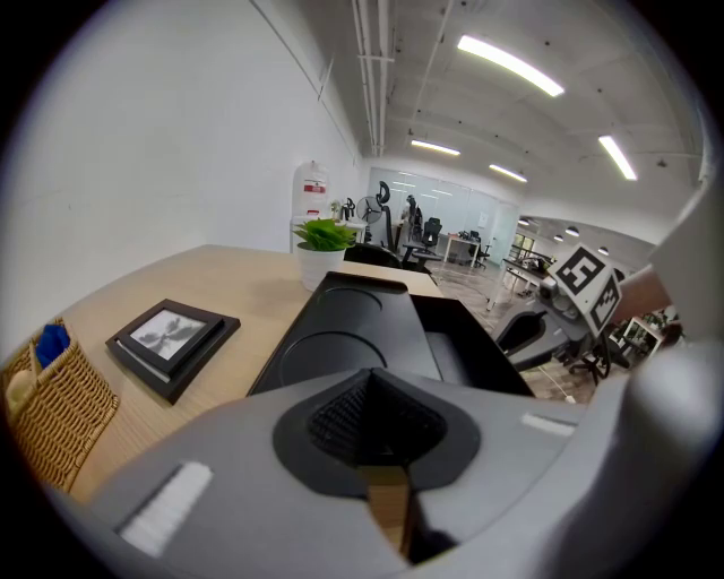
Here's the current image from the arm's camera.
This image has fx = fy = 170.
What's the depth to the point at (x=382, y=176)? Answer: 4345 mm.
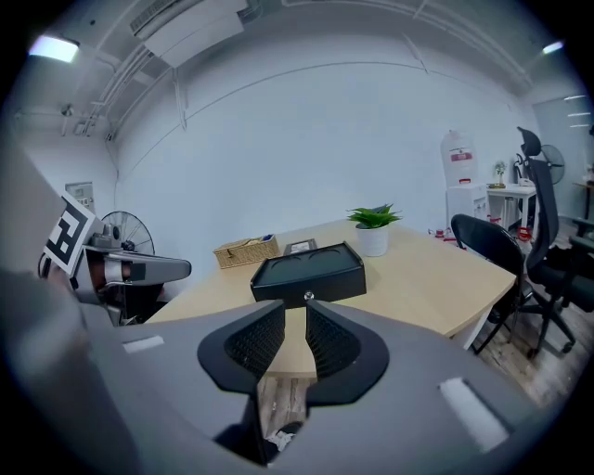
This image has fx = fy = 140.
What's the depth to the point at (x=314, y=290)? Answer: 275 mm.
